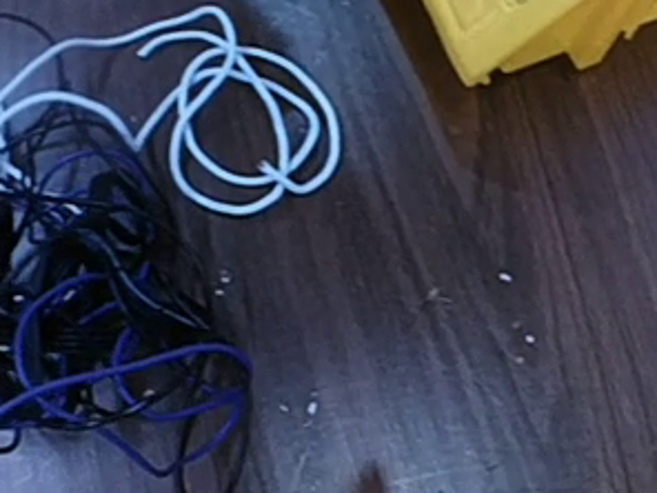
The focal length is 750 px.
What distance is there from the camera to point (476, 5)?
22.8cm

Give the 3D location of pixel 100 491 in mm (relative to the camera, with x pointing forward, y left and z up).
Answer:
(217, 70, -76)

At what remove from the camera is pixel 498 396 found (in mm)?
231

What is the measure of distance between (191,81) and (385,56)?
0.229 ft

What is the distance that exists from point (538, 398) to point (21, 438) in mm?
163

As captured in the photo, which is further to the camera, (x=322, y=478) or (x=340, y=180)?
(x=340, y=180)

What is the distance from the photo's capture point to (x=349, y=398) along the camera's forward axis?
9.04 inches

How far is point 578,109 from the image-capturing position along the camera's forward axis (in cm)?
26.1

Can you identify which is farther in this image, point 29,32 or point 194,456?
point 29,32

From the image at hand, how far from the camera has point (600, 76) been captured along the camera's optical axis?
0.874ft

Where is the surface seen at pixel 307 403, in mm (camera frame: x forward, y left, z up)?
(229, 7, -48)

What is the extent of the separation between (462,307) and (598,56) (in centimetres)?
10.7

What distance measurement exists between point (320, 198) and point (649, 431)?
0.13m

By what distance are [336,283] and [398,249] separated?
0.02 m

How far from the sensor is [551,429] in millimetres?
228

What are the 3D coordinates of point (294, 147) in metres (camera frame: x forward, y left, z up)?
(0.253, 0.012, 0.033)

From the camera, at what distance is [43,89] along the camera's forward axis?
25.5 centimetres

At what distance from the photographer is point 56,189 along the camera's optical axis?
0.799 ft

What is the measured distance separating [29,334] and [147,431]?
0.06m

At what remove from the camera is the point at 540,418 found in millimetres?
229

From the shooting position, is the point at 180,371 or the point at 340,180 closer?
the point at 180,371
